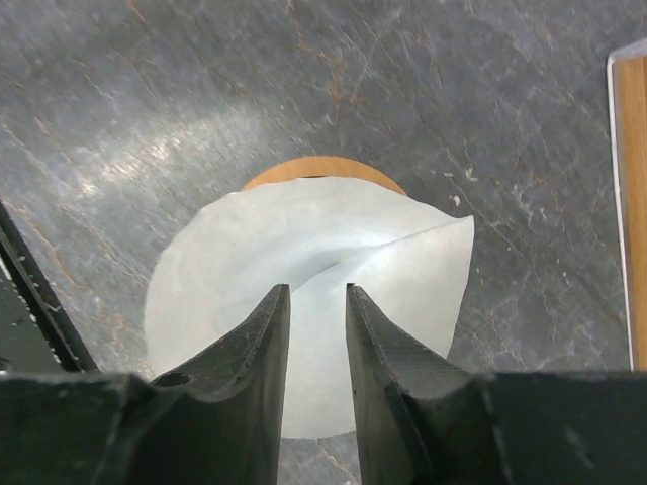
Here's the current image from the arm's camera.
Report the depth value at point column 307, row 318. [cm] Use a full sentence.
The depth of point column 307, row 318 is 16.8 cm.
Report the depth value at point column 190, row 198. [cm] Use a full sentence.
The depth of point column 190, row 198 is 37.3 cm.
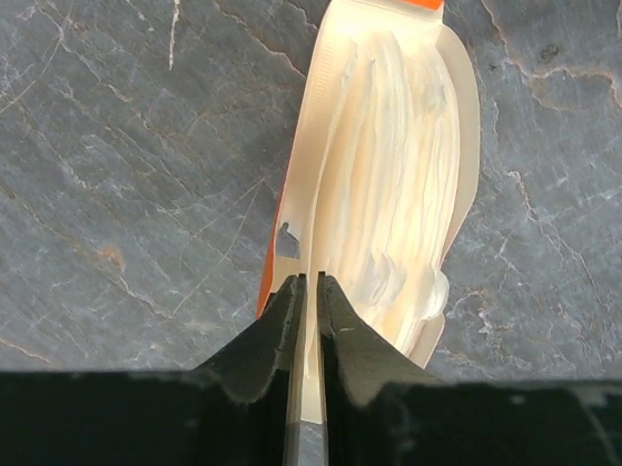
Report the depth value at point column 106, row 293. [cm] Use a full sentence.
The depth of point column 106, row 293 is 33.3 cm.
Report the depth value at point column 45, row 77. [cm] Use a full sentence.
The depth of point column 45, row 77 is 25.5 cm.
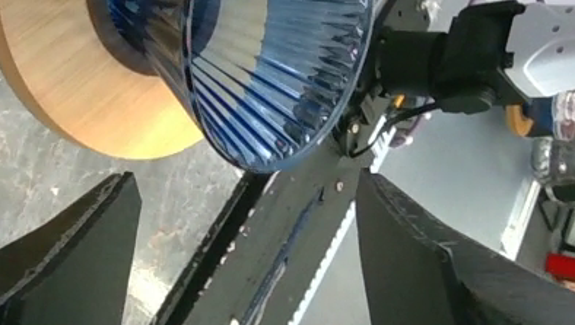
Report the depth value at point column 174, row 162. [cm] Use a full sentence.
The depth of point column 174, row 162 is 43.0 cm.
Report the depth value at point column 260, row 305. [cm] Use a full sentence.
The depth of point column 260, row 305 is 52.2 cm.
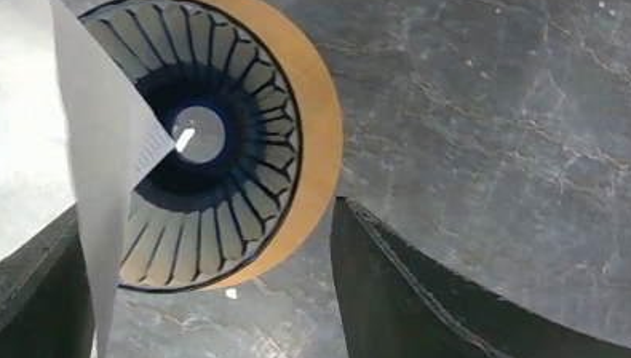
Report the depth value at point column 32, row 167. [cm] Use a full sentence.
The depth of point column 32, row 167 is 13.6 cm.
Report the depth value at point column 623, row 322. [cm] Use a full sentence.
The depth of point column 623, row 322 is 41.7 cm.
